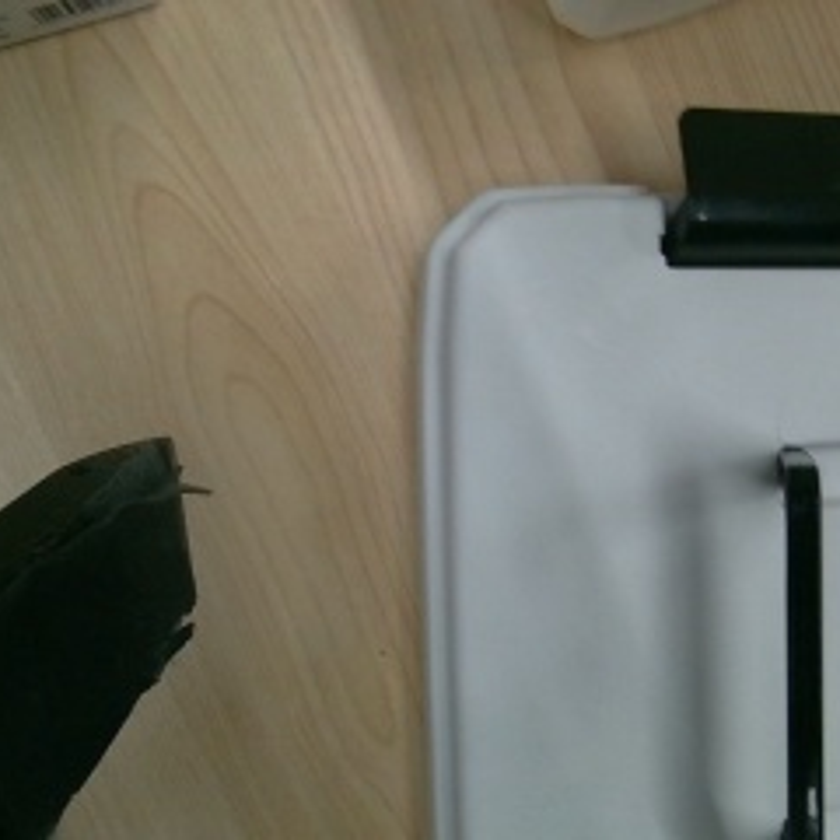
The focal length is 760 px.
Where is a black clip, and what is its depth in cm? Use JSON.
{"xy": [806, 190], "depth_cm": 17.5}
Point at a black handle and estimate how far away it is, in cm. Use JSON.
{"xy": [803, 645], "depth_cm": 18.1}
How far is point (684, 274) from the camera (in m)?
0.181
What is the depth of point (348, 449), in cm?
19.6
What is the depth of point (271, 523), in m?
0.193
